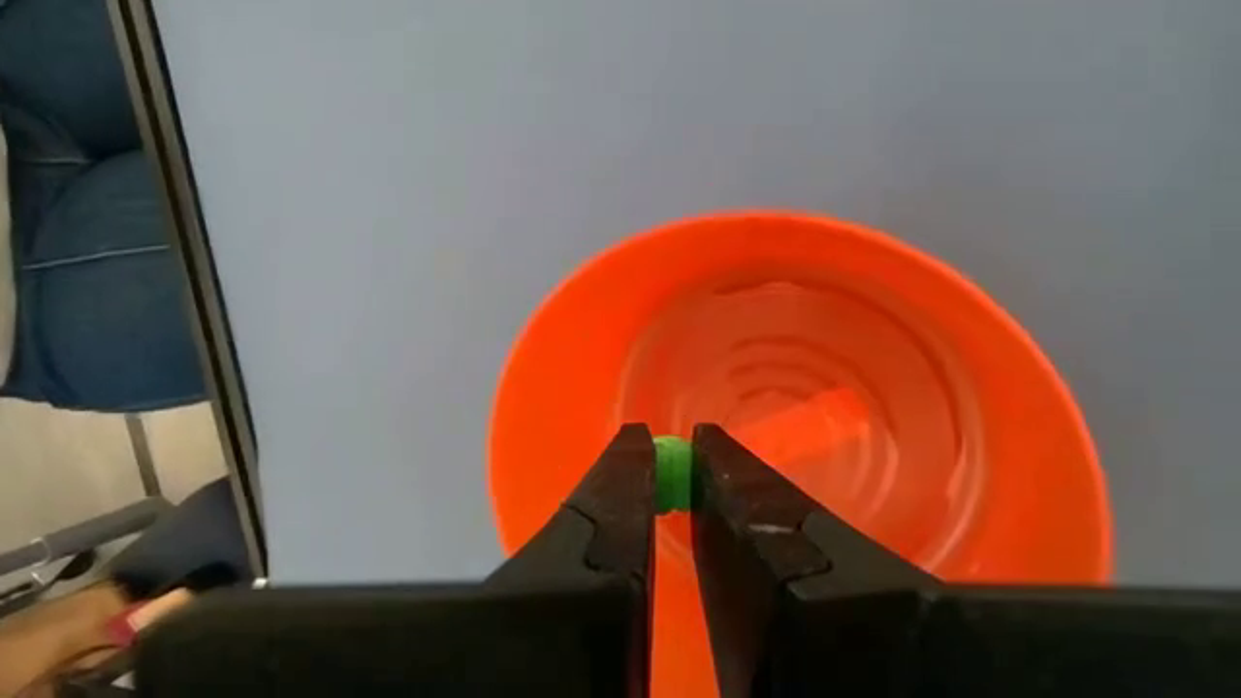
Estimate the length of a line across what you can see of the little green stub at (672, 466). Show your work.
Real size ≈ 1.1 cm
Opposite edges: (672, 437), (672, 510)
Size in the image = 510 - 437 = 73 px
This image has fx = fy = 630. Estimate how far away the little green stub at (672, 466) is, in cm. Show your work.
Distance from the camera = focal length * real size / size in the image = 630 * 1.1 / 73 = 9.5 cm
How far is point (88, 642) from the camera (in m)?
0.852
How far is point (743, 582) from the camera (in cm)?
7.1
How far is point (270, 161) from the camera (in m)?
0.213
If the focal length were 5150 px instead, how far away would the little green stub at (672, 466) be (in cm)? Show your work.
Distance from the camera = focal length * real size / size in the image = 5150 * 1.1 / 73 = 77.6 cm
